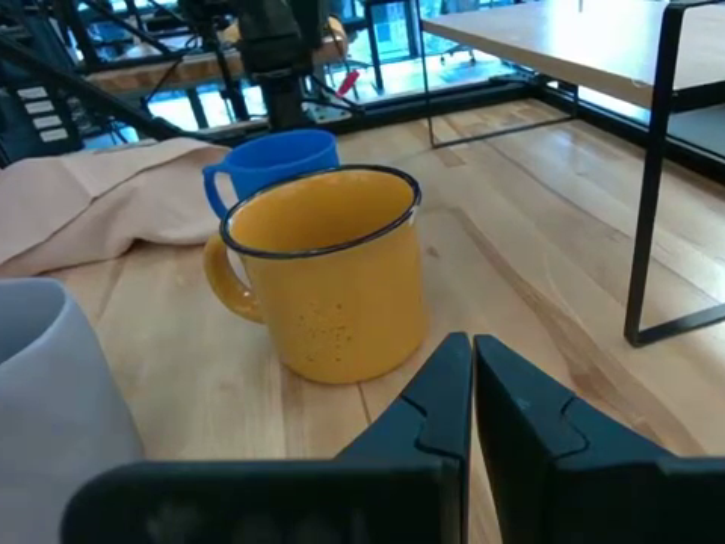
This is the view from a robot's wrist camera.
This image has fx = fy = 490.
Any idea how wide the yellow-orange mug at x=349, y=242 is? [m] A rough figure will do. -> Roughly 0.13 metres
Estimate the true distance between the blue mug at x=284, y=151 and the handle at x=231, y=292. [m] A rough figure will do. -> Roughly 0.14 metres
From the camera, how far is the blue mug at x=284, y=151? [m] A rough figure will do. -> Roughly 0.39 metres
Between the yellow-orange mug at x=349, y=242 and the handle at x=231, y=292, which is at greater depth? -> The handle
